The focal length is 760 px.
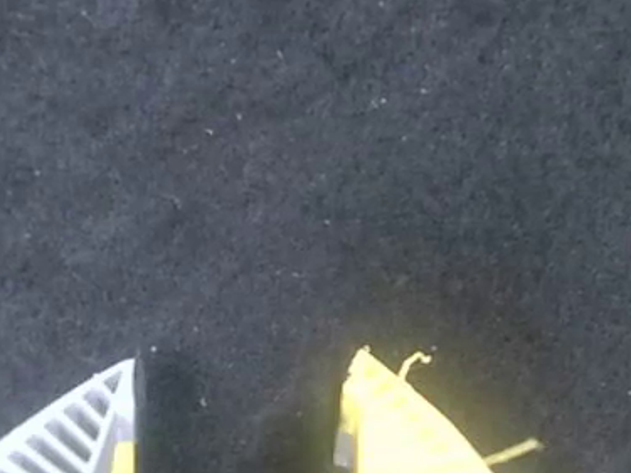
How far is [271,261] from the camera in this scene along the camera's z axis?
0.140 metres

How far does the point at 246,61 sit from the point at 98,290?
4.9cm

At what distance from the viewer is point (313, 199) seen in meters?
0.144

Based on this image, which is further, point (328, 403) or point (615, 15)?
point (615, 15)

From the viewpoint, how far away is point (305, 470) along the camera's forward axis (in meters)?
0.141

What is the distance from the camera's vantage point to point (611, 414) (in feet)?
0.539

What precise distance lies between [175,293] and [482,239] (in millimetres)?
62

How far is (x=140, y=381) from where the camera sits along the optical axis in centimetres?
12.4

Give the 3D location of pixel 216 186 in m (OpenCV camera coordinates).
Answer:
(-0.018, -0.009, 0.137)

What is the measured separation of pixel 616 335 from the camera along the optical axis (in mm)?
165

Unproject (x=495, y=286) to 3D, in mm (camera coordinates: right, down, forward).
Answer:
(35, 10, 156)

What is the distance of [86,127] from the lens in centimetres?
13.0

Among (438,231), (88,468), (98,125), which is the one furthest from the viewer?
(438,231)

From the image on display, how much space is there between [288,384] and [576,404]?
0.061 meters

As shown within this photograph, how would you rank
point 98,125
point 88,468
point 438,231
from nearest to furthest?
point 88,468 → point 98,125 → point 438,231

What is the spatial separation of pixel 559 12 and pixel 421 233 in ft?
0.174

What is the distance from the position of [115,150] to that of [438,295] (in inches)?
2.65

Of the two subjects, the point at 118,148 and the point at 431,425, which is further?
the point at 118,148

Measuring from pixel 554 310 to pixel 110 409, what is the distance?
0.095 metres

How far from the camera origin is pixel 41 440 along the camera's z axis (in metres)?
0.098

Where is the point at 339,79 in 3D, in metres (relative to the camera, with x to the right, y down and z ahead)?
(0.004, -0.029, 0.146)

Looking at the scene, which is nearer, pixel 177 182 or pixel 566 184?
pixel 177 182

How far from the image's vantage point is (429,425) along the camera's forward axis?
10.7 cm
